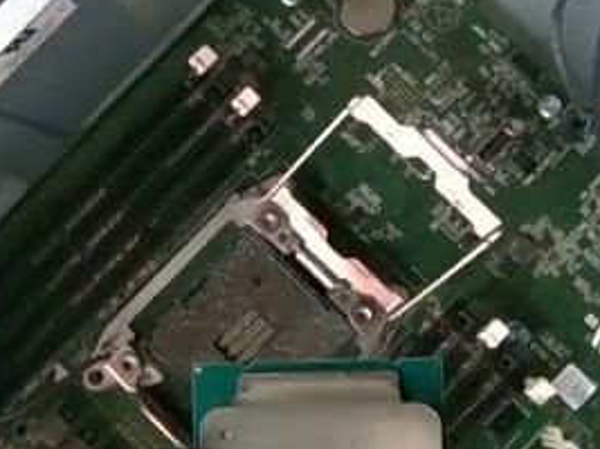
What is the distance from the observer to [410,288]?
32.0 centimetres

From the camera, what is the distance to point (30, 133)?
10.52 inches

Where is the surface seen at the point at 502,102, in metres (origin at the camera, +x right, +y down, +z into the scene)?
(0.072, -0.044, 0.319)

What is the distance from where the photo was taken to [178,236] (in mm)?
317

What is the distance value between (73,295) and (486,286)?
0.146 m

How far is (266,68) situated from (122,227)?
7.7 centimetres

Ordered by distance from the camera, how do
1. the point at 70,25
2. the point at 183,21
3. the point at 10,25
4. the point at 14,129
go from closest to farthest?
the point at 10,25
the point at 70,25
the point at 14,129
the point at 183,21

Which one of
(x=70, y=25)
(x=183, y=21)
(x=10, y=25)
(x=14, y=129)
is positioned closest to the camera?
(x=10, y=25)

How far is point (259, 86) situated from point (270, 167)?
0.029m

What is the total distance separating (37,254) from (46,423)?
0.059 meters

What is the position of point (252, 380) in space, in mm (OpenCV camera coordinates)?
(-9, 28, 164)

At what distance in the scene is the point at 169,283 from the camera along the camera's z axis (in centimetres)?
31.8

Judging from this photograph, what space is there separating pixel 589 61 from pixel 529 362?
113 millimetres

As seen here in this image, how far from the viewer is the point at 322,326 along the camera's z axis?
12.44 inches

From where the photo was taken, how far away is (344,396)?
0.166 m

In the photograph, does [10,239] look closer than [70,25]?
No

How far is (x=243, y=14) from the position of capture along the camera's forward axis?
31.7 cm

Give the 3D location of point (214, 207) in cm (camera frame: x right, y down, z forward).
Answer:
(-3.0, -0.6, 31.7)

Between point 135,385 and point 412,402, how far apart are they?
16.4cm

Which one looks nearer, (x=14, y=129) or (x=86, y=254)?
(x=14, y=129)

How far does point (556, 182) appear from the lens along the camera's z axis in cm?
32.0

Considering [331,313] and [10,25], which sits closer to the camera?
[10,25]

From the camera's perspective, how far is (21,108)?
0.243 m
